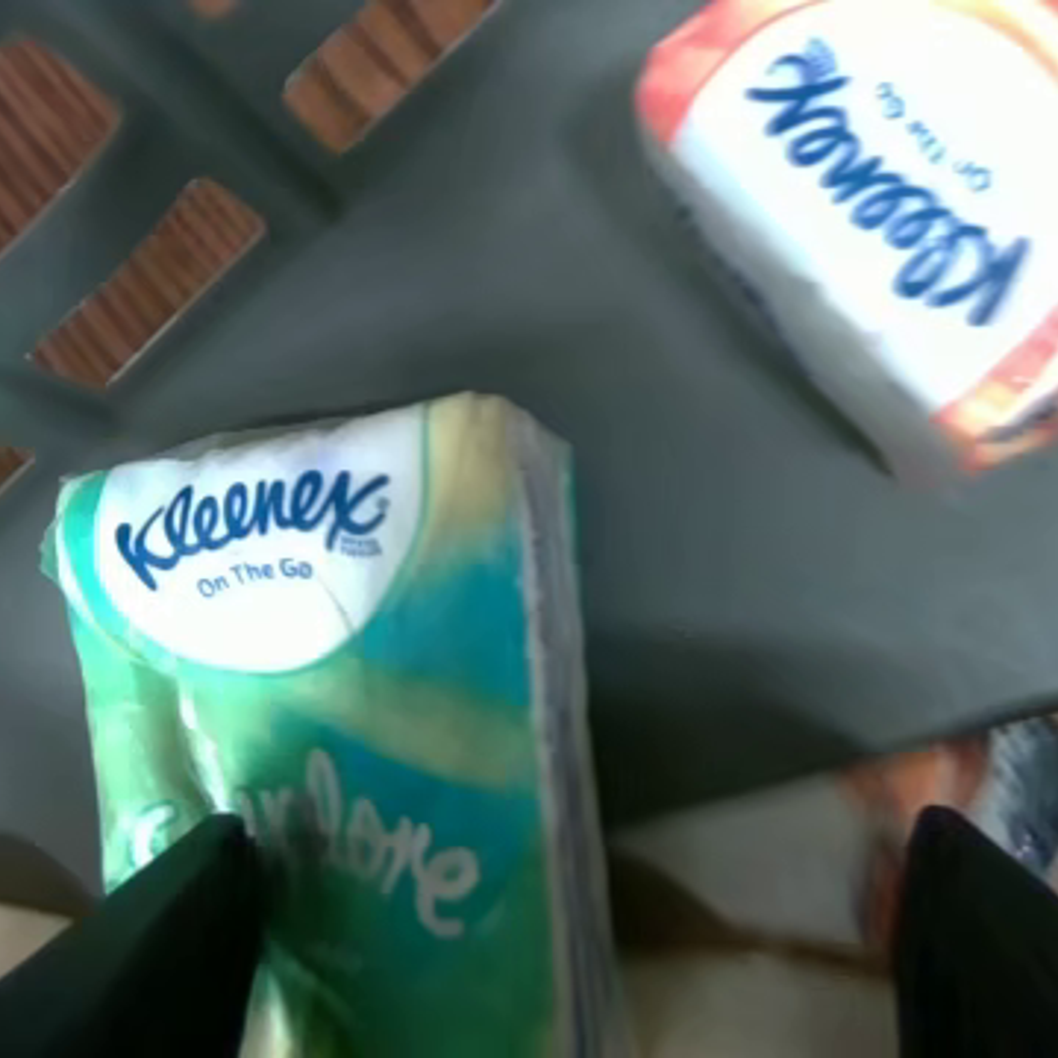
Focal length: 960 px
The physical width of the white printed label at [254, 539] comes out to 2.1 centimetres.
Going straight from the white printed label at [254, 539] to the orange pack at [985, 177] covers 7.0 centimetres.
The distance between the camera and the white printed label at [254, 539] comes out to 8.5 centimetres.
